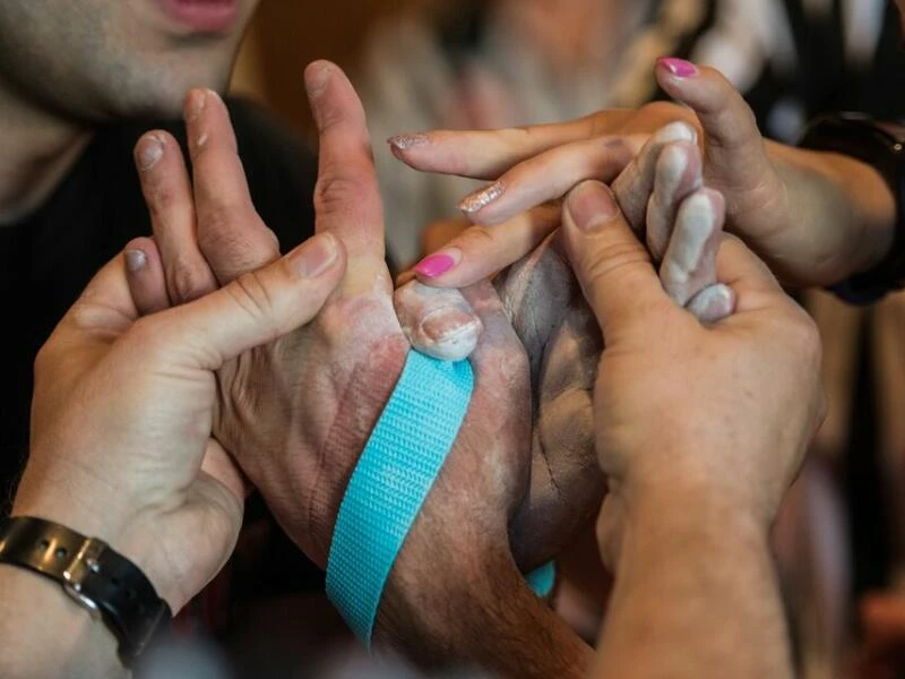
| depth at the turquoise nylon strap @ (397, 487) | 56.6 cm |
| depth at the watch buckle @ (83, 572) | 52.7 cm |
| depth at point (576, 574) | 72.0 cm |
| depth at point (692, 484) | 47.5 cm |
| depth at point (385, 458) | 56.7 cm |
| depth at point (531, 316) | 61.6 cm |
